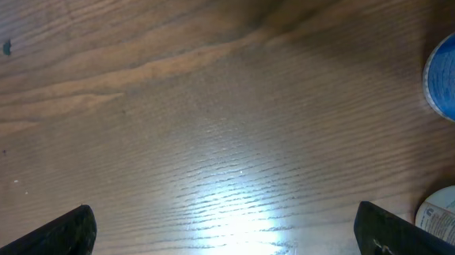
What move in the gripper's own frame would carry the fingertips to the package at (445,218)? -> 6.1 in to the right, 2.1 in down, 2.5 in forward
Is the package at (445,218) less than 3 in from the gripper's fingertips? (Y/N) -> N
